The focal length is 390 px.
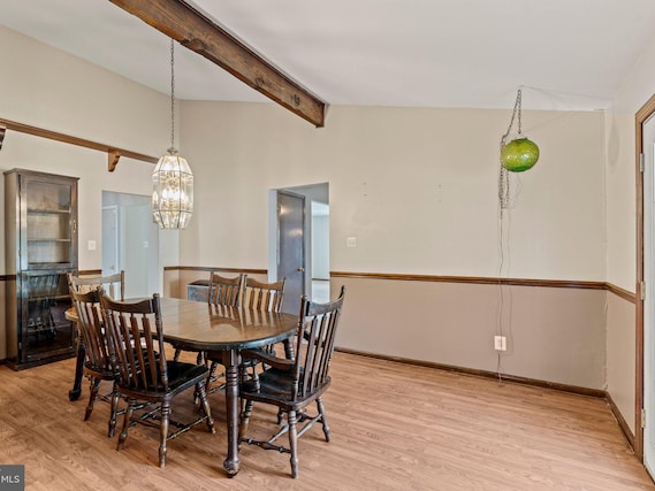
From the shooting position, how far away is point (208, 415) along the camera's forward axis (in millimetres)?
2419

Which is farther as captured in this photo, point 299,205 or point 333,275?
point 299,205

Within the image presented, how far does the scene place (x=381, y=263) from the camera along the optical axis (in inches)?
160

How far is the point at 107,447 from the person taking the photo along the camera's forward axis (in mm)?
2234

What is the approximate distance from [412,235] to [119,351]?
276cm

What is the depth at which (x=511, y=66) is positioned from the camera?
2491 millimetres

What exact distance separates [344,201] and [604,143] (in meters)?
2.30

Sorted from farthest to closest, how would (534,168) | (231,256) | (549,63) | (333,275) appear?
(231,256) → (333,275) → (534,168) → (549,63)

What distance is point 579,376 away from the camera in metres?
3.21

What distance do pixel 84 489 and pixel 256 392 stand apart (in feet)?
3.05

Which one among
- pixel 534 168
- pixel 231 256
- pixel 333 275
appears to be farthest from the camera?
pixel 231 256

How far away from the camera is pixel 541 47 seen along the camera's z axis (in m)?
2.19

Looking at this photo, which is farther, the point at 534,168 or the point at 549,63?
the point at 534,168

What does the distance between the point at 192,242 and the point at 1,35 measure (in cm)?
300

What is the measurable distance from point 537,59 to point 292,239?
363 cm

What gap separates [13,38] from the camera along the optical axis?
11.9ft

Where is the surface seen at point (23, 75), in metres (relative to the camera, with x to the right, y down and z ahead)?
(-3.00, -1.68, 3.72)

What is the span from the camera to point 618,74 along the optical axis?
2414 mm

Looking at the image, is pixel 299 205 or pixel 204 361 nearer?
pixel 204 361

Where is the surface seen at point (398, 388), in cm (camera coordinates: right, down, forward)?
(59, 118, 325)

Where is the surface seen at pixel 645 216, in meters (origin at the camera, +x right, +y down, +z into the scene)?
(1.71, -0.16, 2.16)

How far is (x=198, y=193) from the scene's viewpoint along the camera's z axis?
5442 mm

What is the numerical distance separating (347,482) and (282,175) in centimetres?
355
